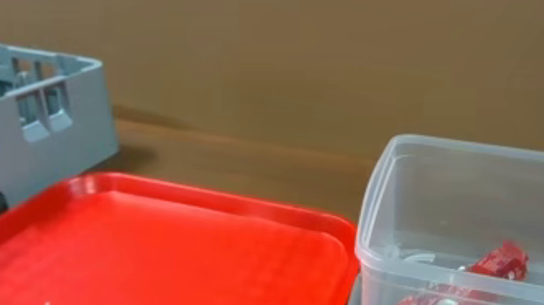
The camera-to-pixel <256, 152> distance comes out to 25.2 in.
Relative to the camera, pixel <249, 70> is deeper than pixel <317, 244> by 7.7 in.
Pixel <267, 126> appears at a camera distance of 26.4 in.
